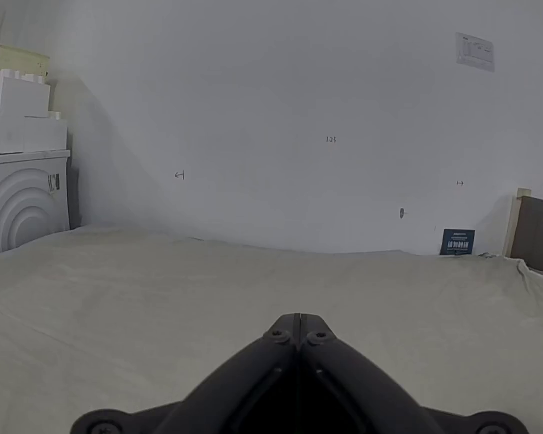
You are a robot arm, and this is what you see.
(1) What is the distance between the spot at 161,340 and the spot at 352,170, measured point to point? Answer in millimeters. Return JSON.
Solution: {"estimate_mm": 937}
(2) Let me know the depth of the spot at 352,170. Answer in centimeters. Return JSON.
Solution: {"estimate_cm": 112.7}
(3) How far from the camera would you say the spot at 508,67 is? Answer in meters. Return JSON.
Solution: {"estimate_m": 0.911}
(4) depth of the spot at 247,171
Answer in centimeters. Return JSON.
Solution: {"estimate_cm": 118.3}
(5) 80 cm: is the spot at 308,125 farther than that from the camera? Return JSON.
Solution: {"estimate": true}
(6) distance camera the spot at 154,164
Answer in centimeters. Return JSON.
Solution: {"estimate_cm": 123.2}
